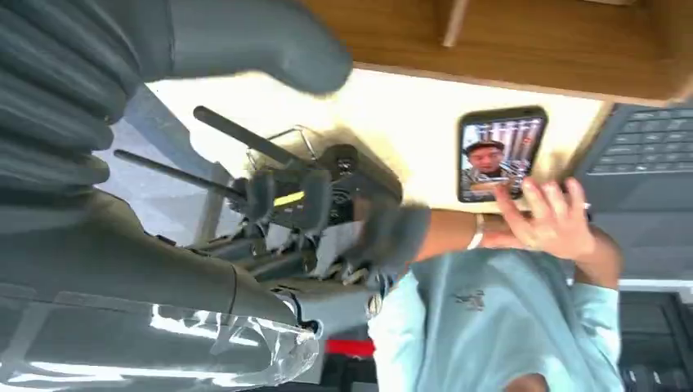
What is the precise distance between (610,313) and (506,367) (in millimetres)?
196

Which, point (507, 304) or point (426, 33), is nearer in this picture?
point (426, 33)

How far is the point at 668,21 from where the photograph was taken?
15.0 cm

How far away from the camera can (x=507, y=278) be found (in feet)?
1.98

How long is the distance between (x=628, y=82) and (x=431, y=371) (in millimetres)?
523

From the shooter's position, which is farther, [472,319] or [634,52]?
[472,319]

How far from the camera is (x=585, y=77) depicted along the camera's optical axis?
0.14m

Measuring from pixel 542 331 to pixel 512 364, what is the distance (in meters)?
0.07

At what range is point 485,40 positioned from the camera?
0.14m

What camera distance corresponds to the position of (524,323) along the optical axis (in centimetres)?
55.9

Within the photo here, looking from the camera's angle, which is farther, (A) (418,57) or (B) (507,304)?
(B) (507,304)

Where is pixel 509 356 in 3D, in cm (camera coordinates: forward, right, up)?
(53.6, 24.8, -24.1)

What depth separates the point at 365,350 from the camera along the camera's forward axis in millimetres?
1199

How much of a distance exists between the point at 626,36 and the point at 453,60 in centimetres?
8.5

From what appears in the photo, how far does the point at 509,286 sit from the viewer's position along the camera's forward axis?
593mm

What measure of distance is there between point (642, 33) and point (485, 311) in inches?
19.80

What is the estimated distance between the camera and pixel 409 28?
0.472 ft

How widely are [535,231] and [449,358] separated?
258mm

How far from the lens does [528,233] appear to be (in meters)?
0.42

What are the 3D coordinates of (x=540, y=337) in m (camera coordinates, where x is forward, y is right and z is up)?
(0.546, 0.301, -0.217)

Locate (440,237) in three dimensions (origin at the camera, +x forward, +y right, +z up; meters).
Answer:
(0.503, 0.132, -0.055)
